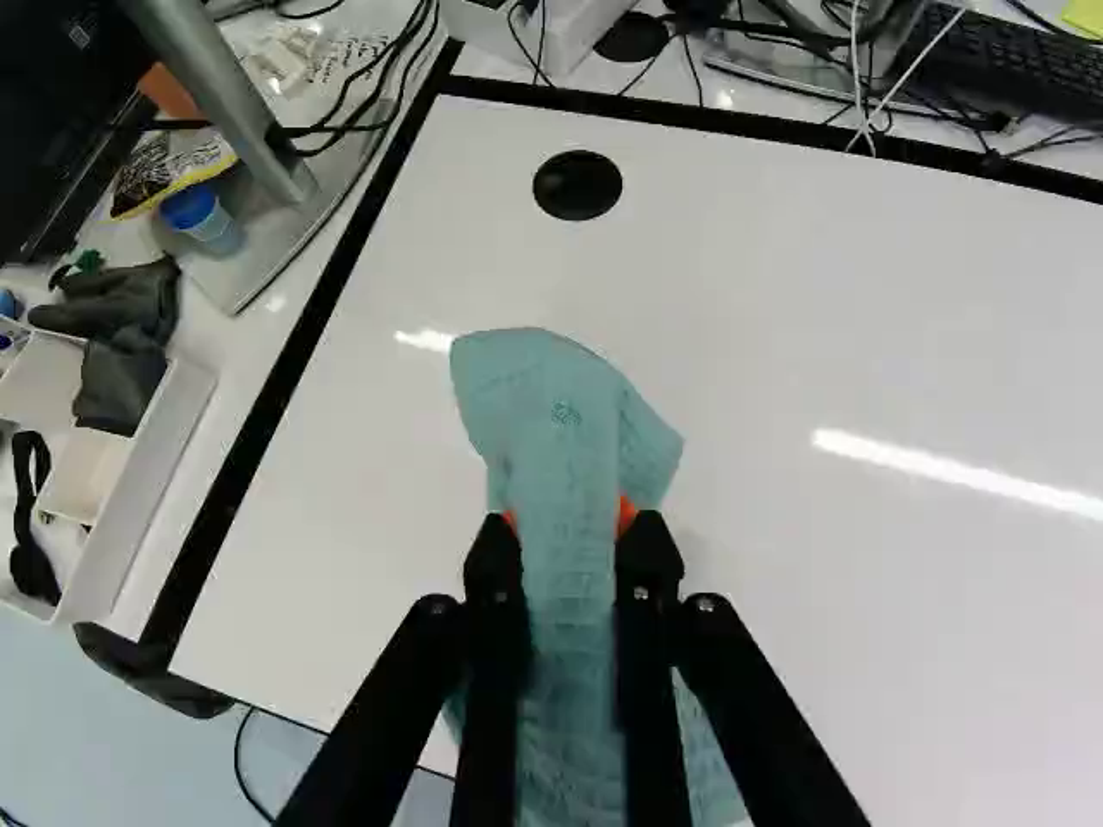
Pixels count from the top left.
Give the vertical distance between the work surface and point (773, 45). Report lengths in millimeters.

17 mm.

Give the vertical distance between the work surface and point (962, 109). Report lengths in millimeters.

15 mm.

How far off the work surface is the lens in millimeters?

320 mm.

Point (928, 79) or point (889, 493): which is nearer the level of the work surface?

Point (889, 493).

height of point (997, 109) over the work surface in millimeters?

18 mm.

